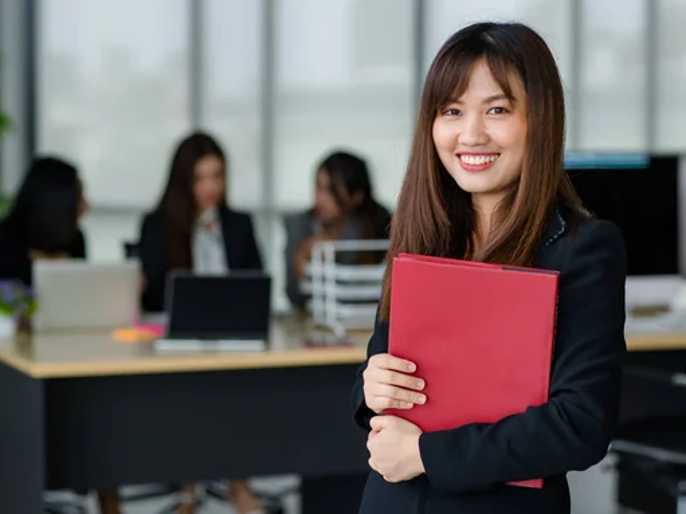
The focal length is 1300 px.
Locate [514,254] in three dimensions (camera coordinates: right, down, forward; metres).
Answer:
(0.21, 0.00, 1.58)

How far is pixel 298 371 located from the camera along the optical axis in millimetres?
3919

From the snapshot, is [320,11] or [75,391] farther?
[320,11]

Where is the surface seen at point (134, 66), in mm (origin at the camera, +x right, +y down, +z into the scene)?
(-1239, -1135, 7751)

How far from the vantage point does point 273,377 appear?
154 inches

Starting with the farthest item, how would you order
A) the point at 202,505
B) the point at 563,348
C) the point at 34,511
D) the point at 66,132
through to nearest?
the point at 66,132
the point at 202,505
the point at 34,511
the point at 563,348

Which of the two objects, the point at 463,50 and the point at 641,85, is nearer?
the point at 463,50

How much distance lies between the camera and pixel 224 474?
3900 mm

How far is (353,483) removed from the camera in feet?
14.2

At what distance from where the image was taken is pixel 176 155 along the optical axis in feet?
16.7

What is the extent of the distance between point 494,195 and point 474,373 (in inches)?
9.3

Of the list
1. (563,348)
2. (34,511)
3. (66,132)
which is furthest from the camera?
(66,132)

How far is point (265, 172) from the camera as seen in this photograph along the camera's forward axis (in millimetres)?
7876

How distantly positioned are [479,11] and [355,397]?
20.8 feet

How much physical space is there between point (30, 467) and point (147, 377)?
1.35ft

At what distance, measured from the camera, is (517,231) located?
5.18 ft

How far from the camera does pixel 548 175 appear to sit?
1572mm

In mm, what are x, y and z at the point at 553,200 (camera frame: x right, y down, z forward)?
(258, -69, 1589)

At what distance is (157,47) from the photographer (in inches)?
305

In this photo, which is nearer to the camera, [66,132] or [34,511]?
[34,511]

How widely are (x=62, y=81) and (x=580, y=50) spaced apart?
311 cm

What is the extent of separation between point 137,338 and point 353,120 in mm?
3962

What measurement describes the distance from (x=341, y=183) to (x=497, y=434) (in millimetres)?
3688
